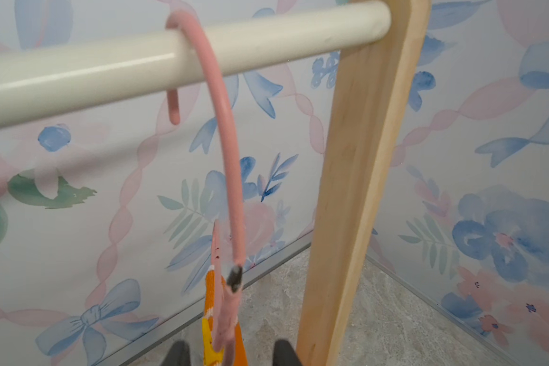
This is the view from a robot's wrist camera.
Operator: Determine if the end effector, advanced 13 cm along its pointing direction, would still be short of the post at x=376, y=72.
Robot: no
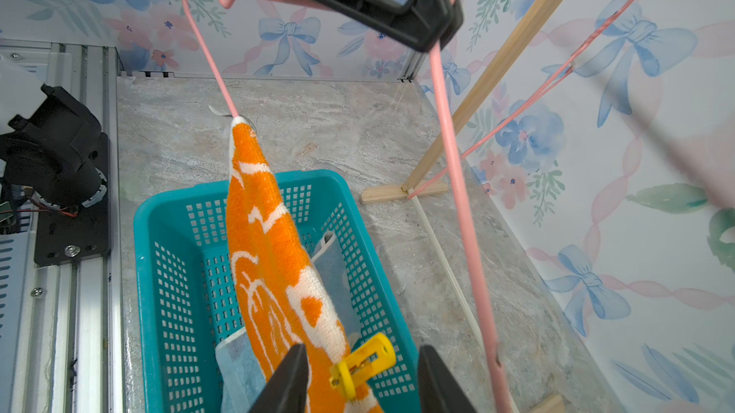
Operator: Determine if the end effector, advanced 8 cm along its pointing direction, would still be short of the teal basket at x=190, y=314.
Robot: yes
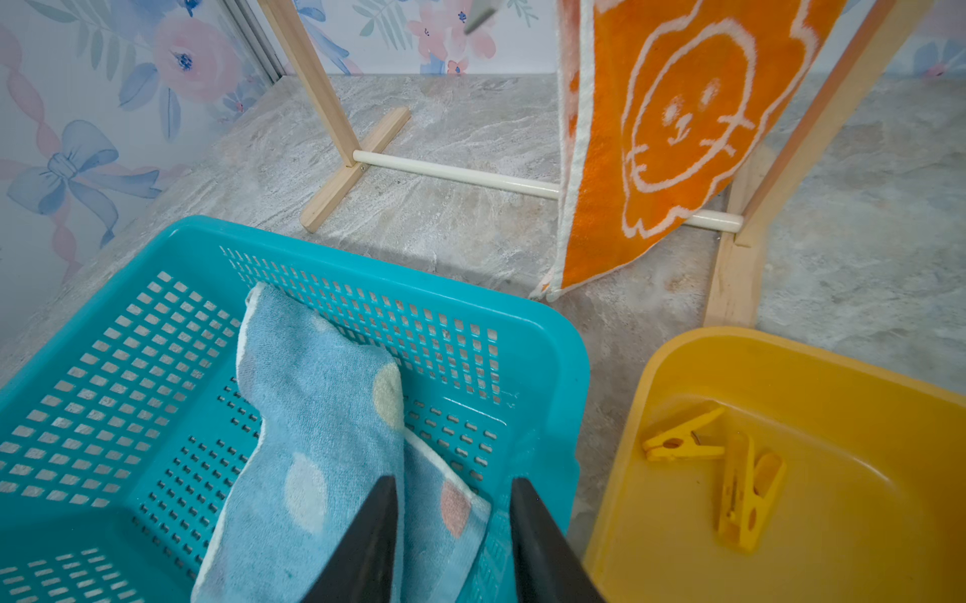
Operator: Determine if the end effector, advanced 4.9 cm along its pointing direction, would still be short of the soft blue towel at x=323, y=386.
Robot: yes
